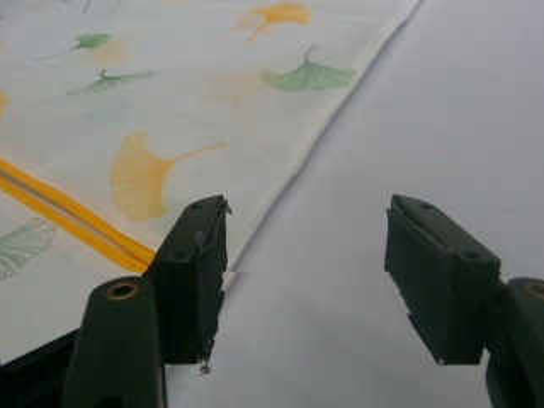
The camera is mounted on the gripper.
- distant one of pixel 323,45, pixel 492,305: pixel 323,45
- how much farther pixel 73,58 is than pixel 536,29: 2 in
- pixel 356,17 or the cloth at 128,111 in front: the cloth at 128,111
